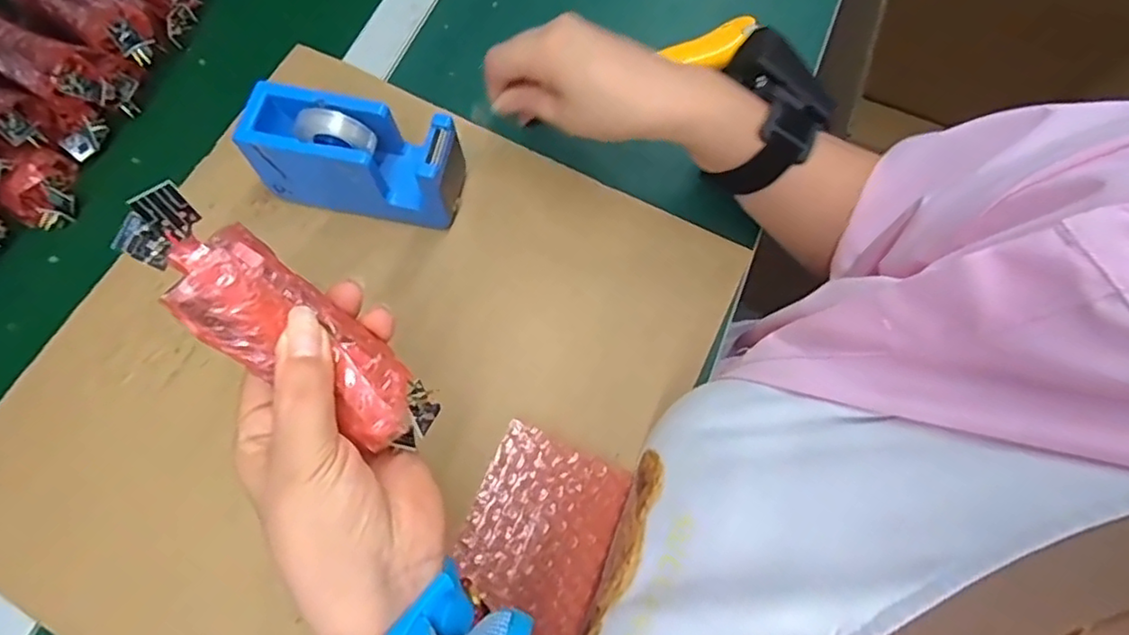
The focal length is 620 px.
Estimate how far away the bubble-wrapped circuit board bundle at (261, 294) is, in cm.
23.9
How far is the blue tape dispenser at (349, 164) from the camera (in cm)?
40.3
